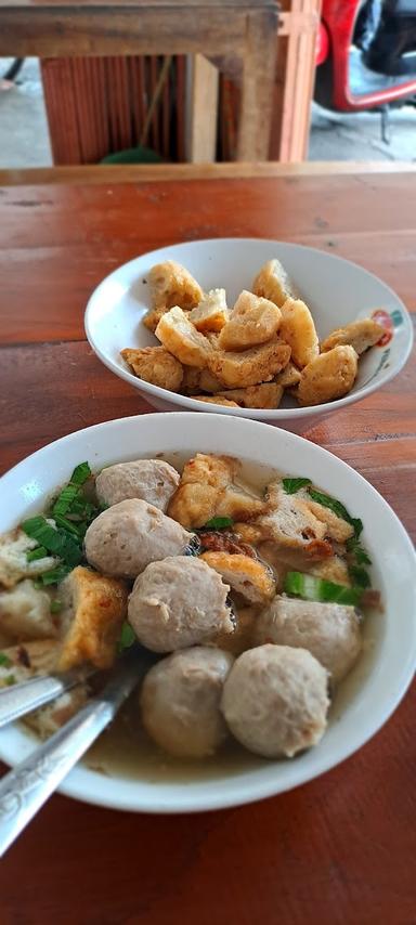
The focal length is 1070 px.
How much is the width of the fried tofu piece seen at (91, 617)? Answer in m.
Answer: 0.02
How long is the meatball seen at (186, 701) at its longest point? Answer in m.
Answer: 0.04
Depth to the green onion slice seen at (321, 589), please. Answer in m.
Answer: 0.42
What's the physical length of the green onion slice seen at (321, 589)? Answer in m.
Answer: 0.03
